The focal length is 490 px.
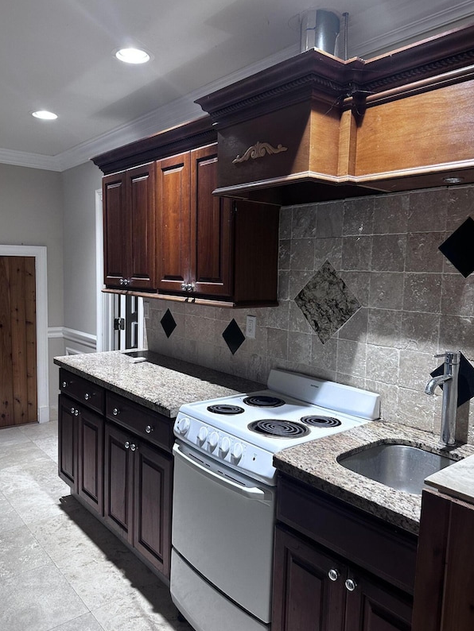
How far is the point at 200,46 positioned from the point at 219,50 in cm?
10

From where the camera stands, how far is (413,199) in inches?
74.3

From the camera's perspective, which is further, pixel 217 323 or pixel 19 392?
pixel 19 392

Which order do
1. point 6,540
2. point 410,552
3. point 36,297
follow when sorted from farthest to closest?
point 36,297 > point 6,540 > point 410,552

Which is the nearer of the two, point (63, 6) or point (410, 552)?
point (410, 552)

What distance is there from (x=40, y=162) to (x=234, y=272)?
3.25 m

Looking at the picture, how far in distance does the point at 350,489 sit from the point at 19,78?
8.99 ft

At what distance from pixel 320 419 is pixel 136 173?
6.08ft

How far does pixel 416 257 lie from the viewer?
6.20 ft

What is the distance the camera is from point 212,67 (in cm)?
255

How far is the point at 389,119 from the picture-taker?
1.61 m

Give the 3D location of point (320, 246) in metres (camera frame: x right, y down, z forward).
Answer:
(0.39, -0.32, 2.27)

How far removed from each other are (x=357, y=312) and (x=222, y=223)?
77cm

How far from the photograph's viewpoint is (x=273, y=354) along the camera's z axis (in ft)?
8.36

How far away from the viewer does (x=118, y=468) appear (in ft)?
8.46

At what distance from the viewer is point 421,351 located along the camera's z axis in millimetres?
1894

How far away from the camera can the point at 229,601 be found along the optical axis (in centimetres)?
182

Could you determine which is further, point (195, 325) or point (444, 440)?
point (195, 325)

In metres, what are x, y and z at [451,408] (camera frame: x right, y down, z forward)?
(0.74, 0.32, 1.71)

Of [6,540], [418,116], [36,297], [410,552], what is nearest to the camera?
[410,552]

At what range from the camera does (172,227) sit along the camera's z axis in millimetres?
2680

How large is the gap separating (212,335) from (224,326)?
135mm

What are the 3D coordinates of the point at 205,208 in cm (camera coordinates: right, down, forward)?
(-16, -53, 245)
